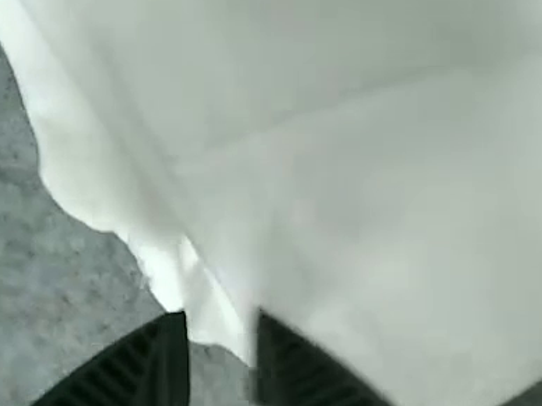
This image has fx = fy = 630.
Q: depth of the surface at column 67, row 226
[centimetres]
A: 15.7 cm
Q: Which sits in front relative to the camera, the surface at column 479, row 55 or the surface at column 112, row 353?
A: the surface at column 112, row 353
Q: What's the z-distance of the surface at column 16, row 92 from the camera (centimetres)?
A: 14.5 cm
